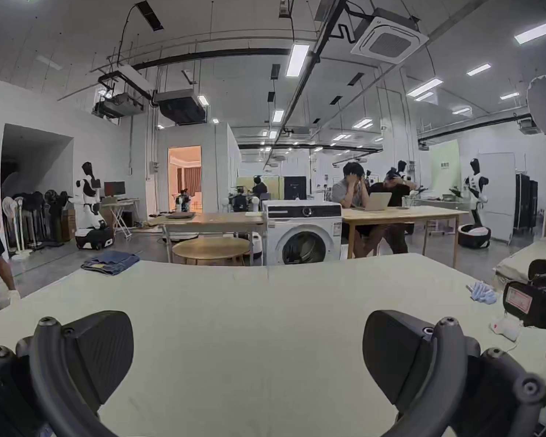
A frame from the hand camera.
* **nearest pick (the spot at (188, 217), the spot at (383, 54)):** The spot at (188, 217)
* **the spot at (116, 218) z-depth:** 12.1 feet
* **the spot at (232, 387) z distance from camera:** 1.1 feet
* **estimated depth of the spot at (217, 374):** 1.2 feet
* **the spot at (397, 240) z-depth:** 7.3 feet
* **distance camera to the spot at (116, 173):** 15.4 feet
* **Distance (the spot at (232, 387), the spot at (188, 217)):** 5.1 feet
